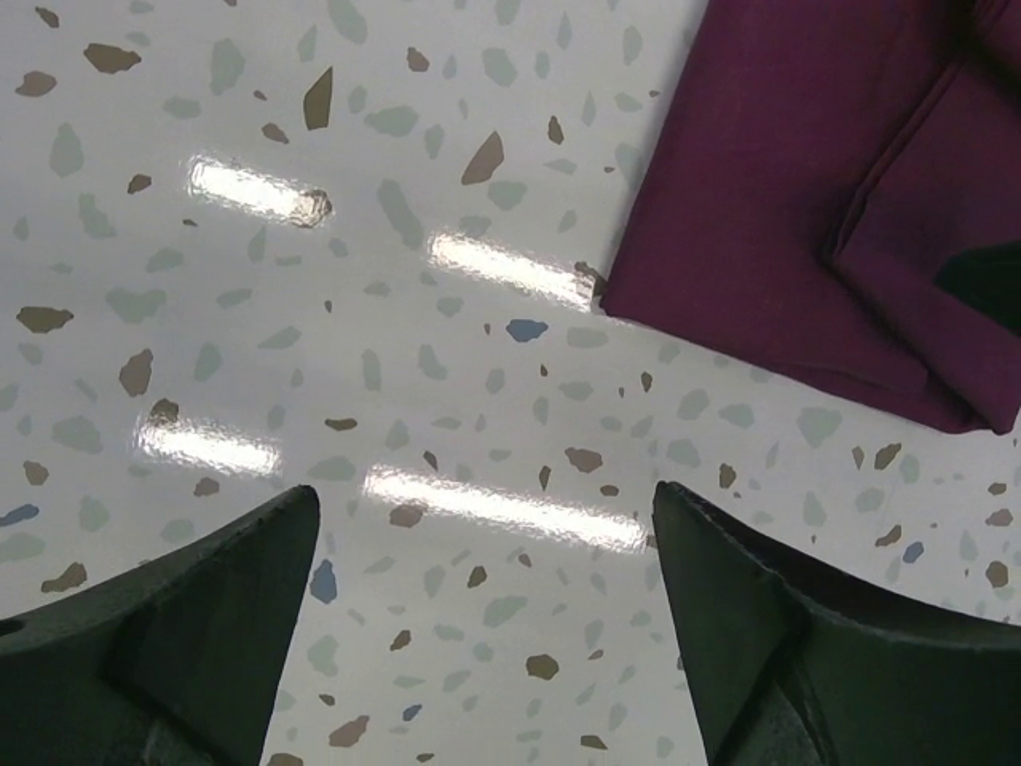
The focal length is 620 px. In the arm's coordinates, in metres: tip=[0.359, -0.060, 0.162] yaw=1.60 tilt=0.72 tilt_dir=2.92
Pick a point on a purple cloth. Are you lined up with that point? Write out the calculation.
Purple cloth: pixel (803, 94)
Where the gripper would land if it went straight down: (432, 393)
Offset right in the picture: about 0.173 m
Offset up in the picture: about 0.140 m
Picture right, in the arm's axes = (cos(yaw), sin(yaw)) = (cos(1.60), sin(1.60)) = (-0.029, 1.000)
Picture up, in the arm's axes = (-sin(yaw), cos(yaw)) = (-1.000, -0.029)
Move = offset right * picture right + offset up * picture up = 0.173 * (-0.029, 1.000) + 0.140 * (-1.000, -0.029) = (-0.145, 0.169) m
New position = tip + move = (0.359, -0.060) + (-0.145, 0.169) = (0.214, 0.109) m
Length of the move = sqrt((-0.145)^2 + 0.169^2) = 0.223 m
Lined up (within 0.02 m)? 0.223 >= 0.02, so no
